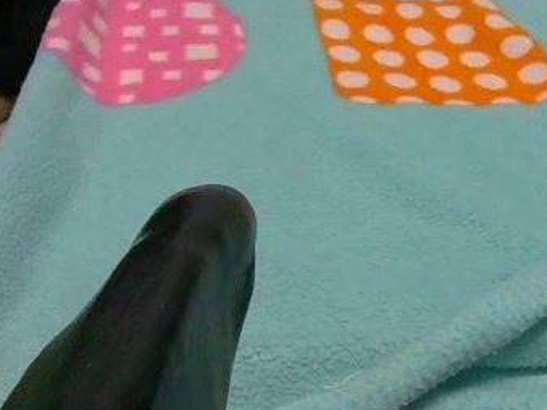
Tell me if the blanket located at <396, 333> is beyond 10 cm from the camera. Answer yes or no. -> yes
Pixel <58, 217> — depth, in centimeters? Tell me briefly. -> Seen from the camera, pixel <58, 217> lies at a depth of 27.4 cm.
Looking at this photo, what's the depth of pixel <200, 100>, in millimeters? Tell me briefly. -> In camera coordinates, pixel <200, 100> has a depth of 346 mm.
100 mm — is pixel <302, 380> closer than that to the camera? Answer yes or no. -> no
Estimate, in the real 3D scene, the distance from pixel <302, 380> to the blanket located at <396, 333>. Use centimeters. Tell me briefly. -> Going straight from pixel <302, 380> to the blanket located at <396, 333> covers 4.0 cm.
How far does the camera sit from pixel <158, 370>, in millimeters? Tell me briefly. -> From the viewpoint of this photo, pixel <158, 370> is 64 mm away.
